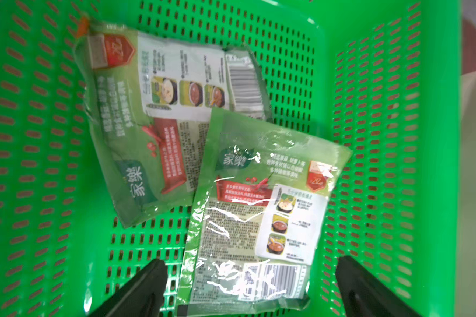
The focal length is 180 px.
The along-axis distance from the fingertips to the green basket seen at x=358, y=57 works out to 0.143 metres.
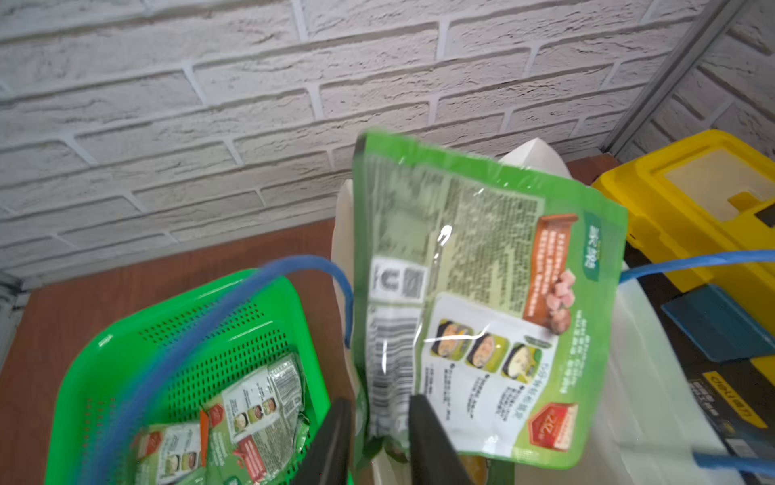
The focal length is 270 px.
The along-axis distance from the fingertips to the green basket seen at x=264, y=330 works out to 0.256 metres.
